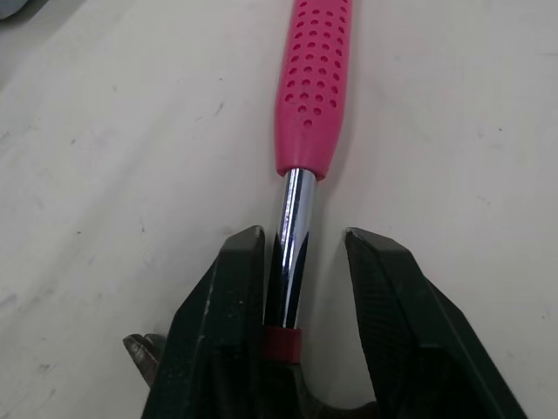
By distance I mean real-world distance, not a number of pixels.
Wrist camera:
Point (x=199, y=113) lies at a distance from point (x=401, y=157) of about 7 centimetres.
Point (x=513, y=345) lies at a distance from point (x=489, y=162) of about 5 centimetres.
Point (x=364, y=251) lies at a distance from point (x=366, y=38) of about 8 centimetres.
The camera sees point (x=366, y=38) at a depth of 12 centimetres.
